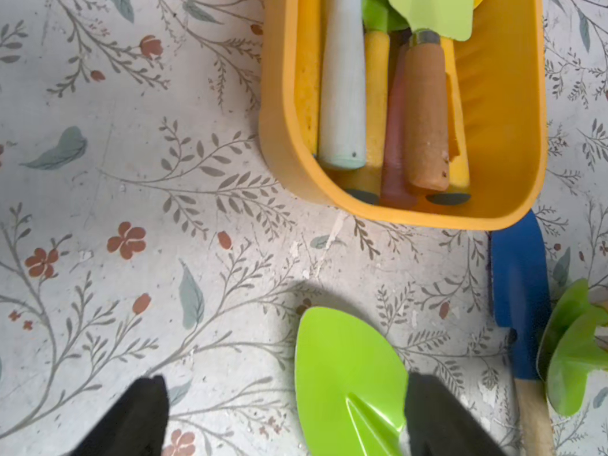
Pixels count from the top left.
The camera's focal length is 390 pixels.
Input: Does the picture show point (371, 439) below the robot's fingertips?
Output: Yes.
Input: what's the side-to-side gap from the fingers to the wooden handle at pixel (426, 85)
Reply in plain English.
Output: Estimate: 8.1 centimeters to the right.
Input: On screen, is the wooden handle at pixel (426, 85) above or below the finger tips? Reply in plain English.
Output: In the photo, the wooden handle at pixel (426, 85) is above the finger tips.
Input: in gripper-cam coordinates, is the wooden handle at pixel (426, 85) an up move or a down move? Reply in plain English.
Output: Nudge it up.
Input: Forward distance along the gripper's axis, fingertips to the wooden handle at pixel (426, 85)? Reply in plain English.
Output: 15.0 centimeters more.
